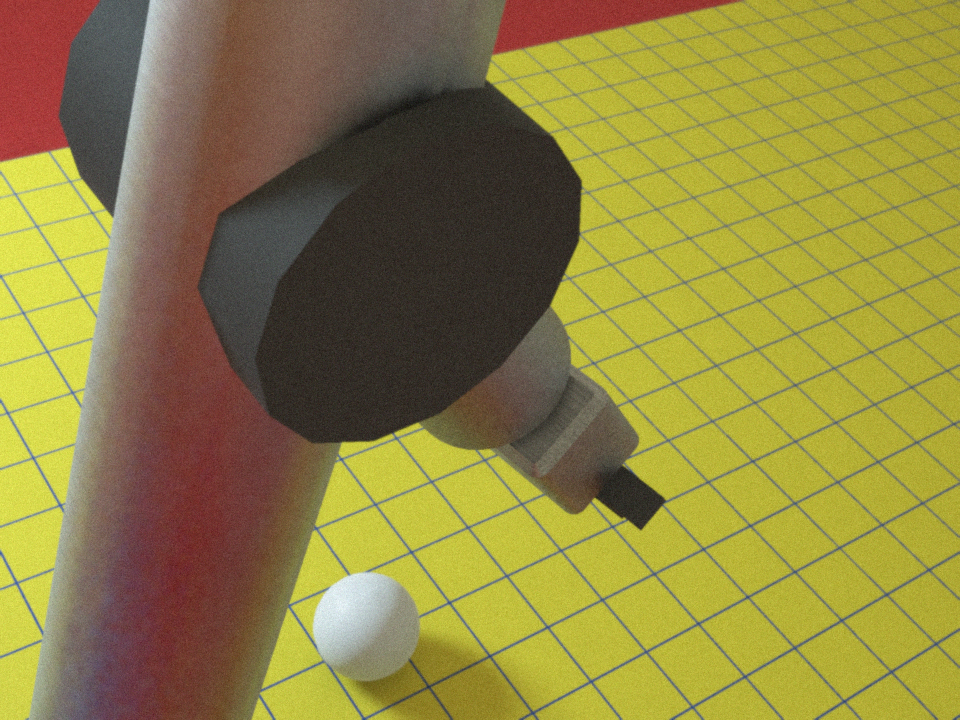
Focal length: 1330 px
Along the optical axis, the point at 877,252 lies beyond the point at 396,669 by 49.8 centimeters.
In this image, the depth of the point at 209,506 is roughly 39.0 centimeters.
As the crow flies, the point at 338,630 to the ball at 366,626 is 1.9 centimeters.
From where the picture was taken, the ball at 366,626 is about 86.6 centimeters away.
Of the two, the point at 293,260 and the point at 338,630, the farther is the point at 338,630.
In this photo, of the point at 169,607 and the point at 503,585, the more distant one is the point at 503,585.
